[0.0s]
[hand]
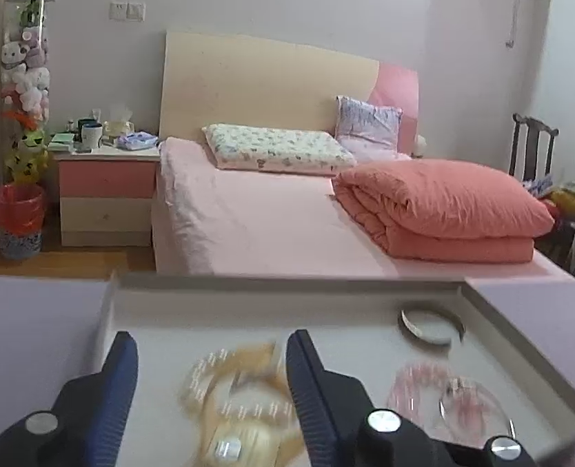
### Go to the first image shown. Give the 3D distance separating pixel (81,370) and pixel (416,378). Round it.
0.2m

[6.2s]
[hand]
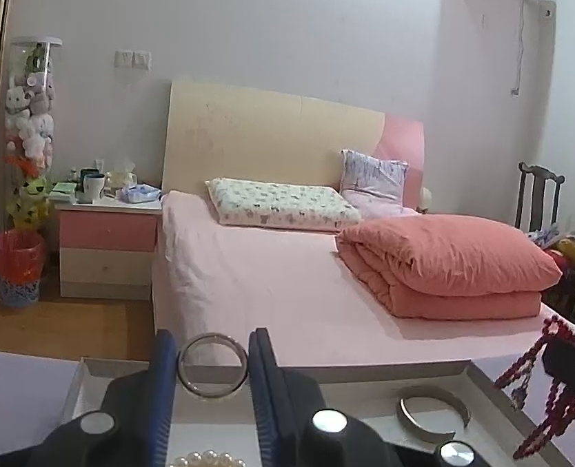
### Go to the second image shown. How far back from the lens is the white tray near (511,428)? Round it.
0.3m

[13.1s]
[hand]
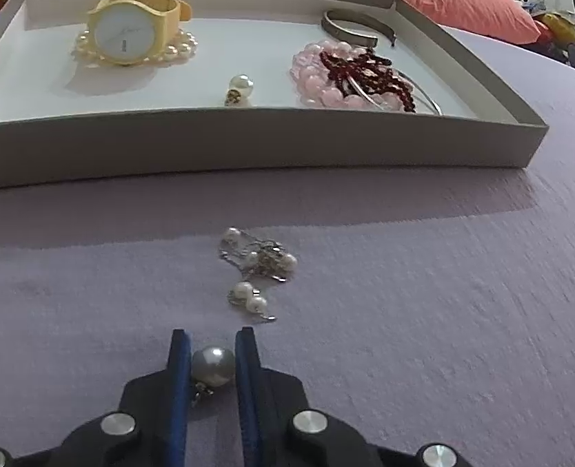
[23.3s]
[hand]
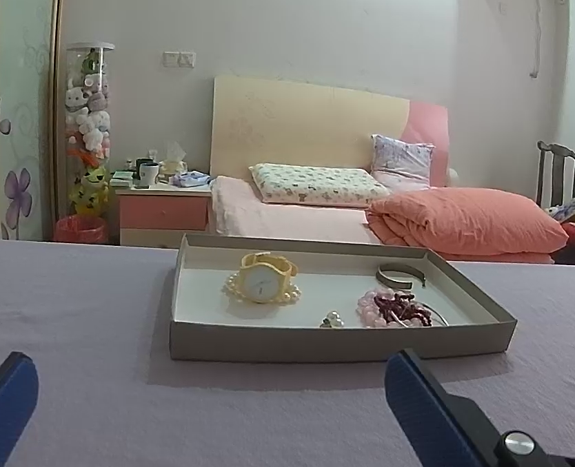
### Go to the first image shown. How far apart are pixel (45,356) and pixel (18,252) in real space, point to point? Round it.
1.7m

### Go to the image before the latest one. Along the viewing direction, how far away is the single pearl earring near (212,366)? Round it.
0.1m

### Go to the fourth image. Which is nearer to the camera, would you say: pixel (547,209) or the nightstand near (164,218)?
The nightstand near (164,218)

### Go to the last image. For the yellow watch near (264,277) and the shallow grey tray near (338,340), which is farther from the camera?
The yellow watch

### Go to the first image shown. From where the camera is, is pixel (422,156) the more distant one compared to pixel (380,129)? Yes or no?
Yes

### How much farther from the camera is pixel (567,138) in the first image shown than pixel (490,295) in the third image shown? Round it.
2.2m

